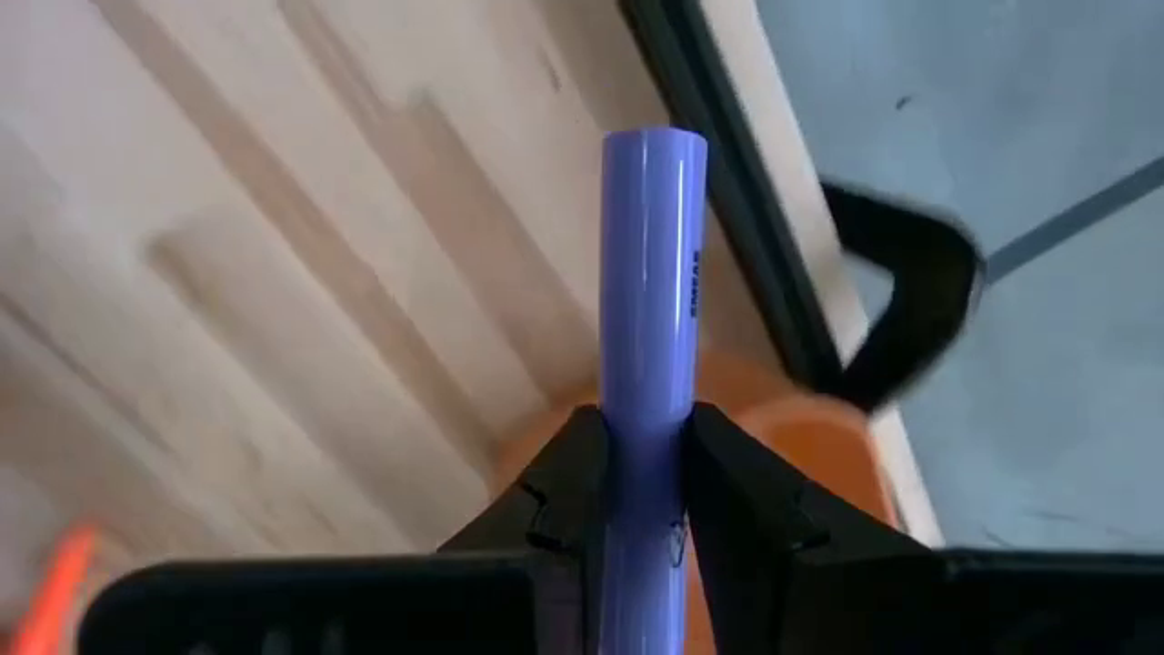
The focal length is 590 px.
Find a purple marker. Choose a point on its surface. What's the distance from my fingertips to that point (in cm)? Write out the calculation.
Where the fingertips would meet: pixel (651, 428), depth: about 10.9 cm
Purple marker: pixel (653, 273), depth: about 9.5 cm
Forward = object depth - fingertip depth = 9.5 - 10.9 = -1.4 cm
Right of the fingertips: about -0.1 cm
Down from the fingertips: about -2.7 cm
Distance = sqrt(forward^2 + right^2 + down^2) = sqrt((-1.4)^2 + (-0.1)^2 + (-2.7)^2) = 3.0 cm
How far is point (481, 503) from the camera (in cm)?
27.1
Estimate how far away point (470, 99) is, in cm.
20.2
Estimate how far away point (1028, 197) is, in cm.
106.5
